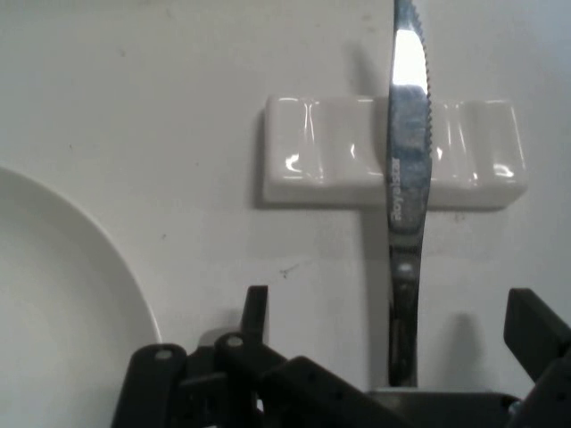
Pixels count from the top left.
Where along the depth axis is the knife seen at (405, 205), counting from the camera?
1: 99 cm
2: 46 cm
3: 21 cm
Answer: 3: 21 cm
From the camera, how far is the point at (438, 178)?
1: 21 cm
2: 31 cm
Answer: 1: 21 cm
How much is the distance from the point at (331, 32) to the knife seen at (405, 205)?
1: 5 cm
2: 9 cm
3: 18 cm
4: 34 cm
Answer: 2: 9 cm
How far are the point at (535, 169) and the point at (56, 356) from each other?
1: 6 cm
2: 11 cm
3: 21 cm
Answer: 3: 21 cm
